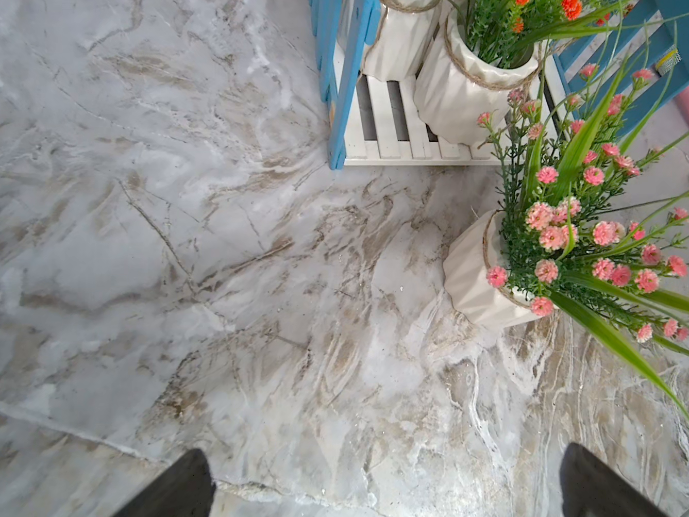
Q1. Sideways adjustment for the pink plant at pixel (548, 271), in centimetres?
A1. Right by 10 centimetres.

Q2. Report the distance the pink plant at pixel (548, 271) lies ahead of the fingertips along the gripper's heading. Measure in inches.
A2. About 5 inches.

